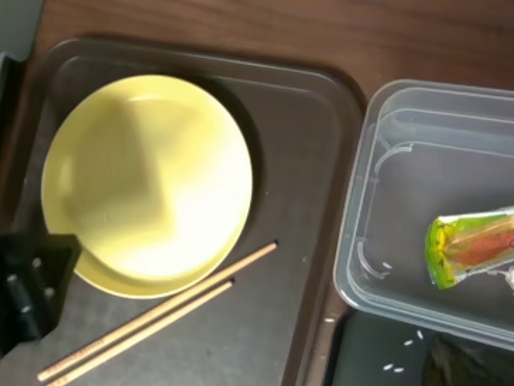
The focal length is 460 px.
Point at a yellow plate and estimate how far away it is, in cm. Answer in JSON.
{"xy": [146, 184], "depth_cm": 40.2}
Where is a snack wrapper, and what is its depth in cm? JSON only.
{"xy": [475, 241], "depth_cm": 30.6}
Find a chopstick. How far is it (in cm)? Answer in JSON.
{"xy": [187, 294], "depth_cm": 38.4}
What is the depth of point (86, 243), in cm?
41.2
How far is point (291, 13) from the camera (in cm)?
38.4
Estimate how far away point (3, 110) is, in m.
0.440
